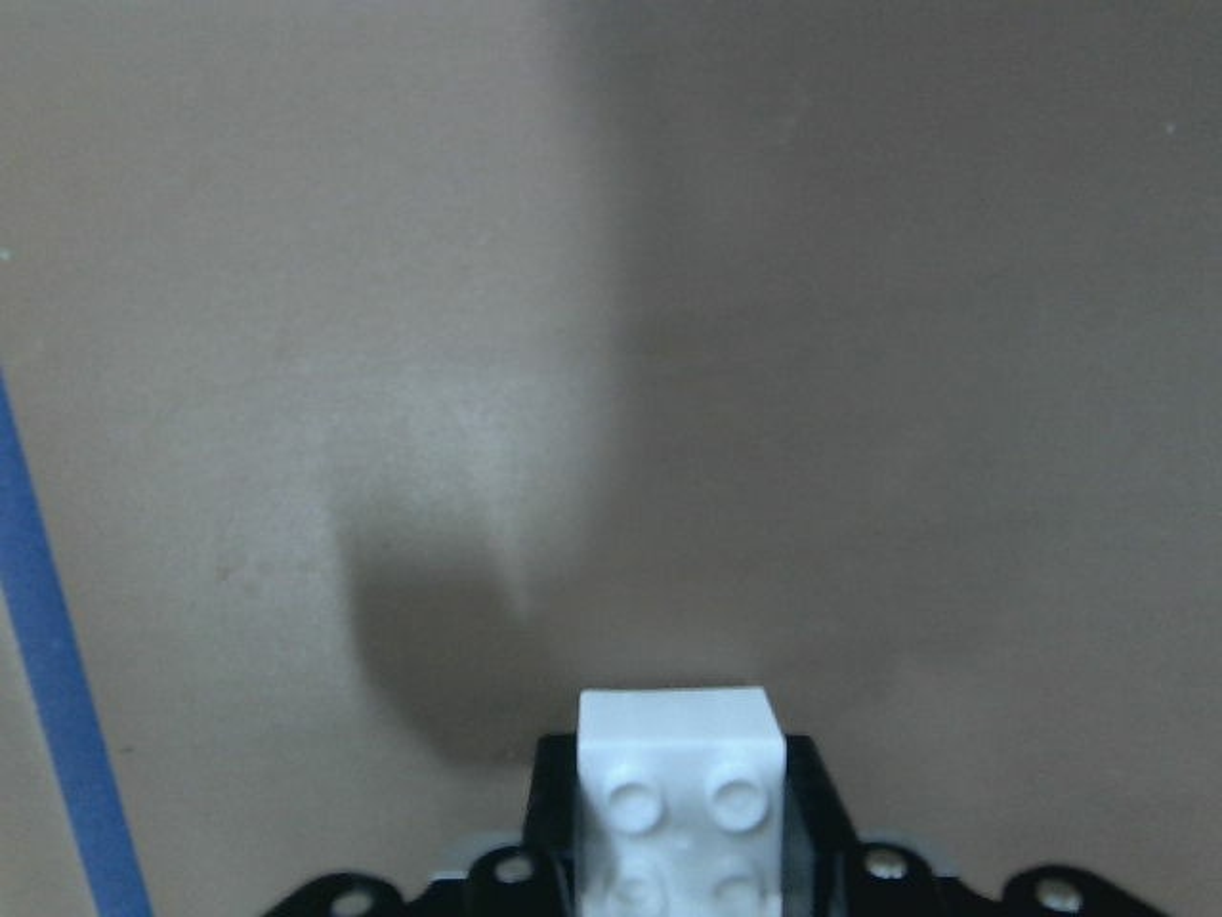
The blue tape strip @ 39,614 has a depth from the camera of 16.3 centimeters.
